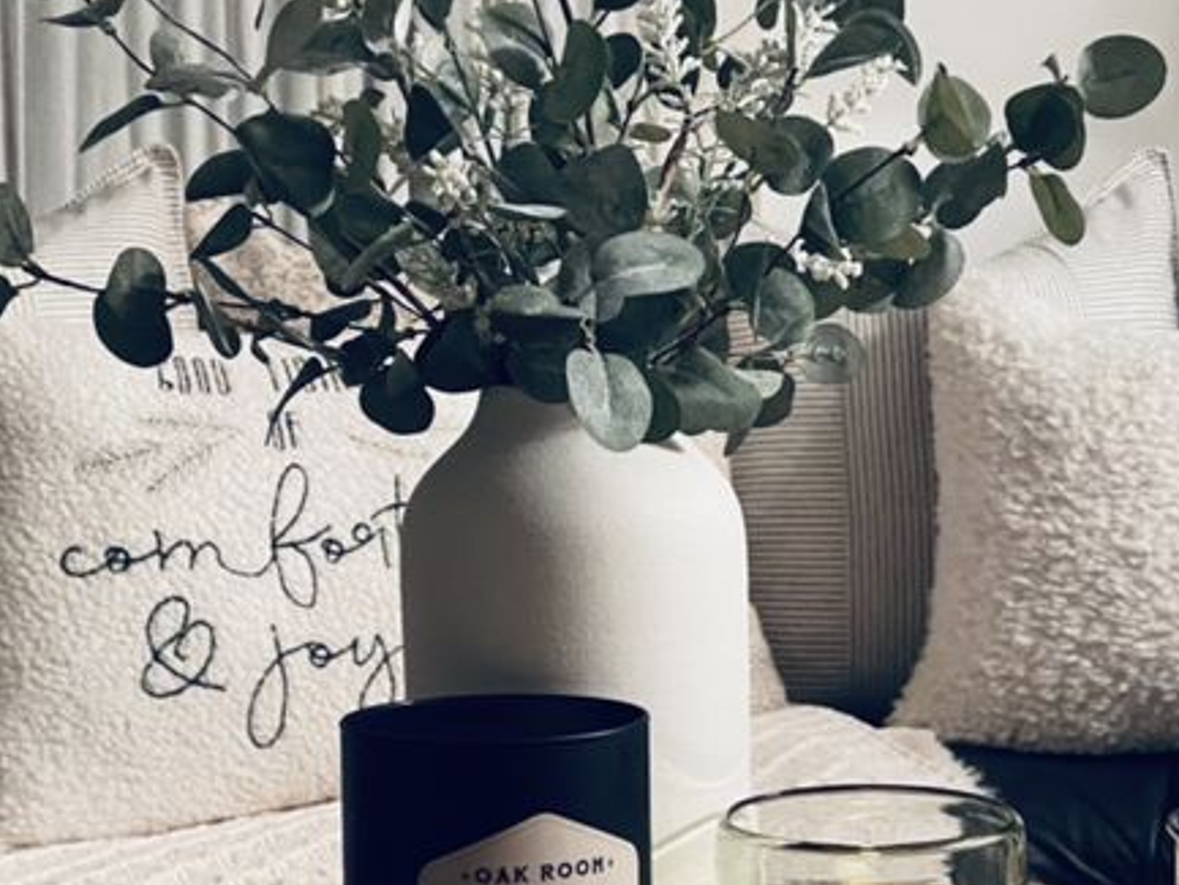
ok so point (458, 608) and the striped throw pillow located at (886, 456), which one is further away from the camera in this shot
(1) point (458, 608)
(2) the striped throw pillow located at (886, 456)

(2) the striped throw pillow located at (886, 456)

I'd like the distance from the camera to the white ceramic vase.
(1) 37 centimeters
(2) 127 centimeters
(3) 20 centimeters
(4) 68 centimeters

(2) 127 centimeters

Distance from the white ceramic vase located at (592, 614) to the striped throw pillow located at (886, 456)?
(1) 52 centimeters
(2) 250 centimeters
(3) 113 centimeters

(3) 113 centimeters

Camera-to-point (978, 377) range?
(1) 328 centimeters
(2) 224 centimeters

(2) 224 centimeters

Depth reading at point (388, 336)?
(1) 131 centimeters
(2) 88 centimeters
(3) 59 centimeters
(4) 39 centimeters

(1) 131 centimeters

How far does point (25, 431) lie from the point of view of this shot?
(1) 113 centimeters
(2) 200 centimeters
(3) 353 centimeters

(2) 200 centimeters

